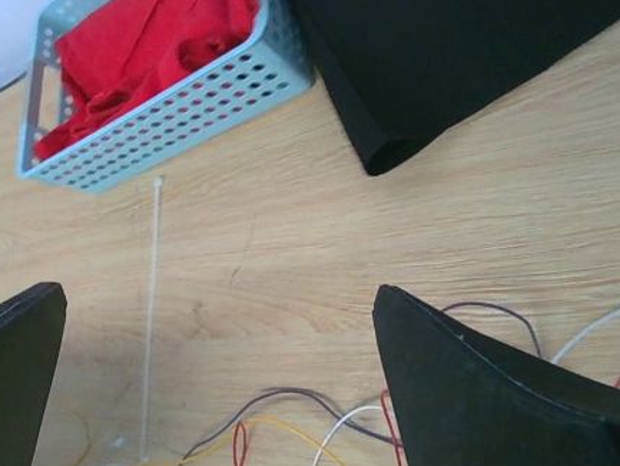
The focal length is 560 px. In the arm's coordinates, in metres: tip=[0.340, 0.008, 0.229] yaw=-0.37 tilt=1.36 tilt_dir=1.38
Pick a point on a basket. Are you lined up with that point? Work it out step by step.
Basket: pixel (258, 75)
Going straight down, the gripper lands at: (486, 388)
Offset right in the picture ~ -0.103 m
Offset up in the picture ~ 0.224 m
Picture right, in the arm's axes = (cos(yaw), sin(yaw)) = (cos(-0.37), sin(-0.37)) = (0.932, -0.362)
Picture up, in the arm's axes = (-sin(yaw), cos(yaw)) = (0.362, 0.932)
Move = offset right * picture right + offset up * picture up = -0.103 * (0.932, -0.362) + 0.224 * (0.362, 0.932) = (-0.015, 0.246) m
Target = tip + move = (0.340, 0.008) + (-0.015, 0.246) = (0.325, 0.254) m
Length of the move = sqrt((-0.015)**2 + 0.246**2) = 0.246 m
Lined up (within 0.02 m)? 0.246 >= 0.02, so no
